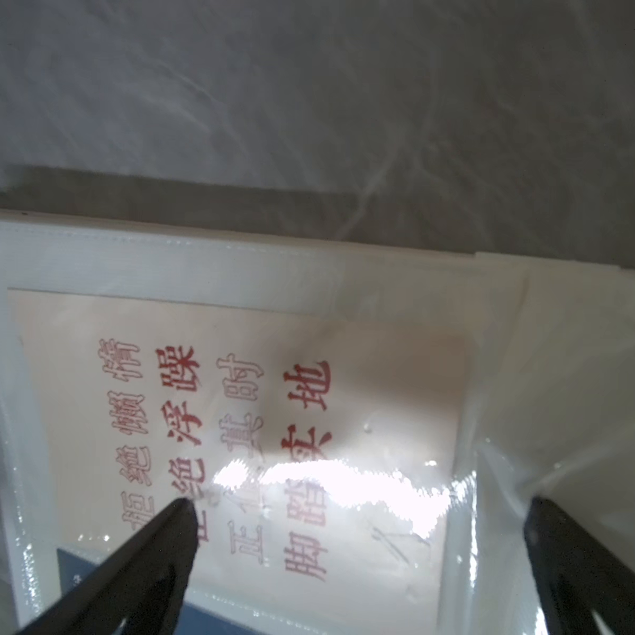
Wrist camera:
In this image, the cream card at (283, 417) sits on the gripper's left.
Along the gripper's pointing direction, the cream card lies ahead of the fingertips by 0.9 in.
According to the wrist camera, the cream card sits relative to the claw's center line at 0.4 in up.
